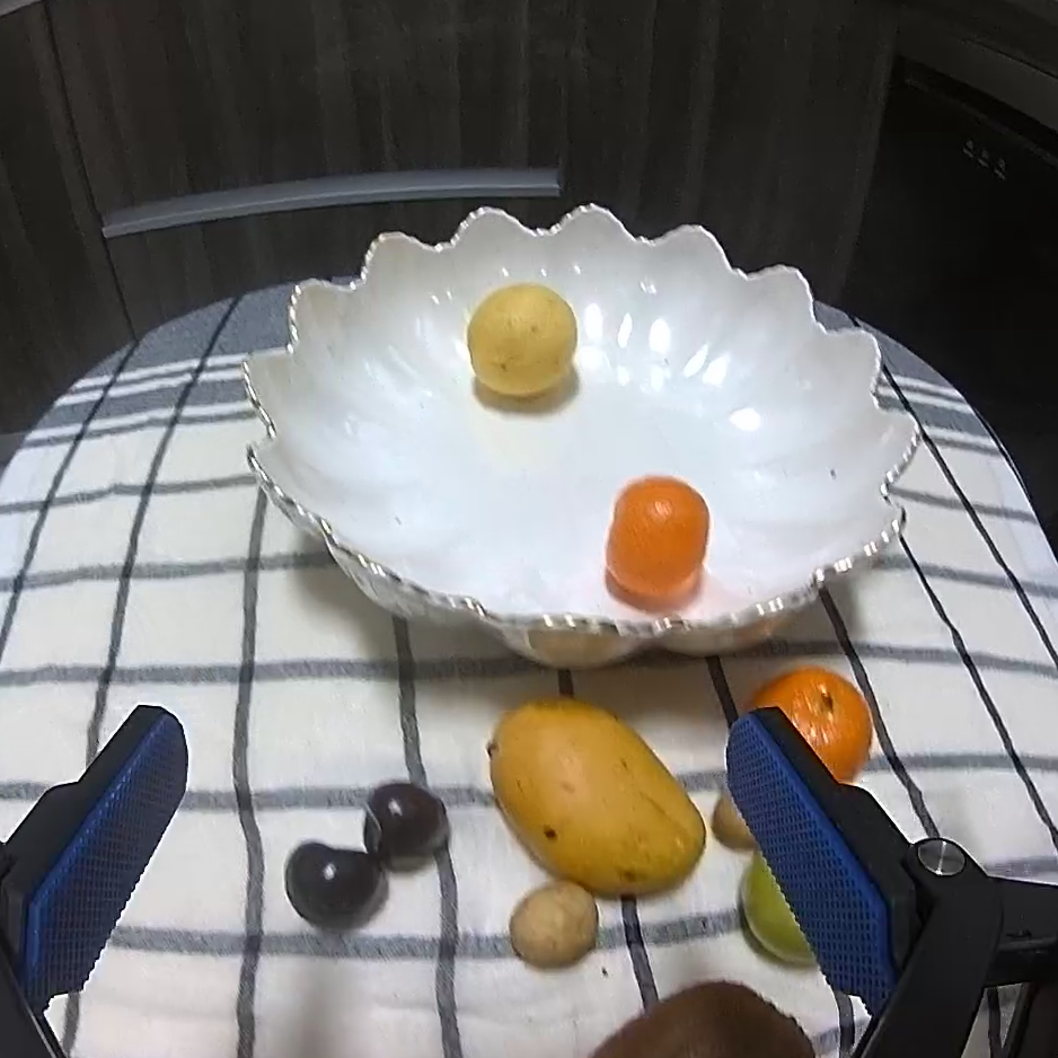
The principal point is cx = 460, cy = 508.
Question: x, y, z in centimetres of the lemon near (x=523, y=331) relative to the camera (x right, y down, z forward)?
Answer: 3.1, -8.8, 31.2

